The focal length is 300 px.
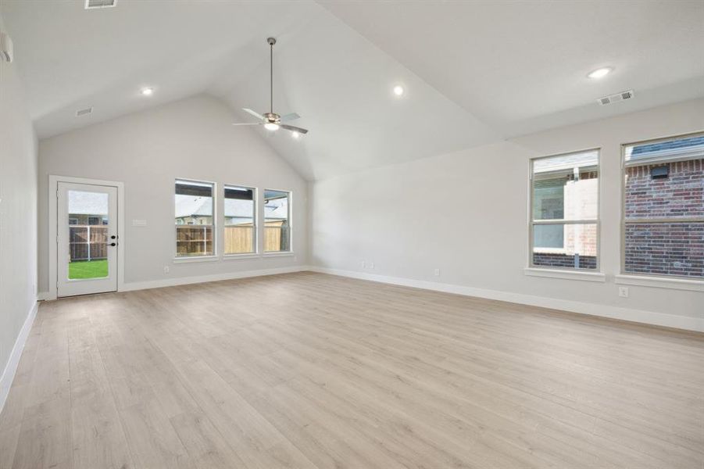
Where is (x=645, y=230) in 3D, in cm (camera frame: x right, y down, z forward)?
(385, -5, 387)

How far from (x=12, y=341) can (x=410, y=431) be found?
3445 mm

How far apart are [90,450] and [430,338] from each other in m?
2.77

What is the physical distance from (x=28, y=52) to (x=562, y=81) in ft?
17.0

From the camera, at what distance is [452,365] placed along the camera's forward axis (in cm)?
256

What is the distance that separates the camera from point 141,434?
1678 millimetres

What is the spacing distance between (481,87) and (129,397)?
180 inches

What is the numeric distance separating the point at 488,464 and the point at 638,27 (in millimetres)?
3447

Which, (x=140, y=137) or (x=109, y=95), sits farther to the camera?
(x=140, y=137)

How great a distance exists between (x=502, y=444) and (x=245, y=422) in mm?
1471

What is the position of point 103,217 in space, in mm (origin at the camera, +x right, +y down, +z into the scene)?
(-4605, -311, 5473)

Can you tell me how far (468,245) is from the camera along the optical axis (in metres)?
5.39

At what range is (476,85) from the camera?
3.58m

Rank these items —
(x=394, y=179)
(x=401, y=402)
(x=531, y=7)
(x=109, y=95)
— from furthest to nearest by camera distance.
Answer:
1. (x=394, y=179)
2. (x=109, y=95)
3. (x=531, y=7)
4. (x=401, y=402)

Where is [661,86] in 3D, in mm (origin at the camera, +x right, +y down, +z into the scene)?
(3424, -1639, 3268)

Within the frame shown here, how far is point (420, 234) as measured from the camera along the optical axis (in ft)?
20.0

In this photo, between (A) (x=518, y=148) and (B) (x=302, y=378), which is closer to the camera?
(B) (x=302, y=378)

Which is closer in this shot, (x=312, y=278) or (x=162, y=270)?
(x=162, y=270)

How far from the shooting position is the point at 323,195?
8.27 m

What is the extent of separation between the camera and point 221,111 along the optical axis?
693 cm

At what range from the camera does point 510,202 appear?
16.1ft

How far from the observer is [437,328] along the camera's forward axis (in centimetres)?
354

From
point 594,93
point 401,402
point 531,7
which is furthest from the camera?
point 594,93
